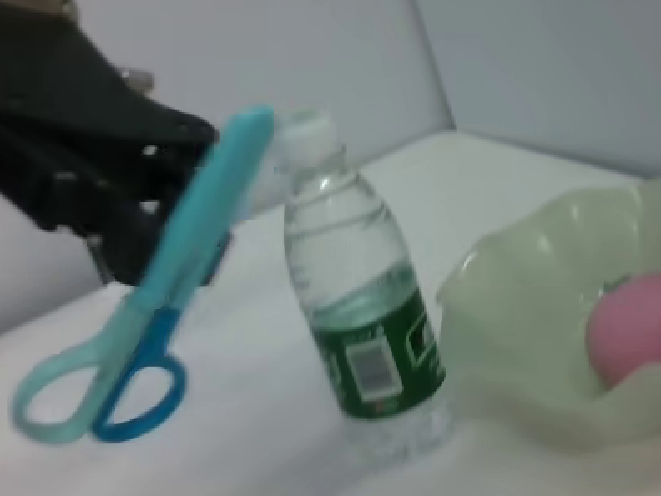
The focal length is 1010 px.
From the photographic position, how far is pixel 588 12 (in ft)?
2.347

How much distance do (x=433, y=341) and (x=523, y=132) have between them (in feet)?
1.319

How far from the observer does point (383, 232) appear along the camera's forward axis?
488 mm

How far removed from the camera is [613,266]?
0.583 m

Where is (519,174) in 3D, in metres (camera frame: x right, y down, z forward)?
(0.156, -0.060, 0.822)

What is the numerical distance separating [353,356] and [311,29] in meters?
0.495

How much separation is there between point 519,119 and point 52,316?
0.433 metres

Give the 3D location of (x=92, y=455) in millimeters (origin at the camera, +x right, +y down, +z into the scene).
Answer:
(-145, 126, 639)

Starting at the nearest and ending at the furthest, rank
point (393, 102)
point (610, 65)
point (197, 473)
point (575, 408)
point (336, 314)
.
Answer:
point (575, 408) → point (336, 314) → point (197, 473) → point (610, 65) → point (393, 102)

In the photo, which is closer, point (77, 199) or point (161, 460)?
point (77, 199)

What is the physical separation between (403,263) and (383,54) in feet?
1.618

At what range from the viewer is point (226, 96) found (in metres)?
0.912

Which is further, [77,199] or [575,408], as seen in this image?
[575,408]

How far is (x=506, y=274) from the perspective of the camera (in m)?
0.572

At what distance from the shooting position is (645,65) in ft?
2.250

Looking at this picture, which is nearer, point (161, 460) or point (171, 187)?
point (171, 187)

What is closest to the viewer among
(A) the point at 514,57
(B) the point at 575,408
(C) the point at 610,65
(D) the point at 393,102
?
(B) the point at 575,408

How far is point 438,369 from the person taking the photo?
513 mm

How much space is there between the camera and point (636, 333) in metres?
0.467

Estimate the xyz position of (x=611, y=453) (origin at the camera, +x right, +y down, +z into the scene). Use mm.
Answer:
(131, 96, 473)

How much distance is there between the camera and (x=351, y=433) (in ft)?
1.734

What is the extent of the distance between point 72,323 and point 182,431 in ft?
0.853

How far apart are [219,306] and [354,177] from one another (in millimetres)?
319
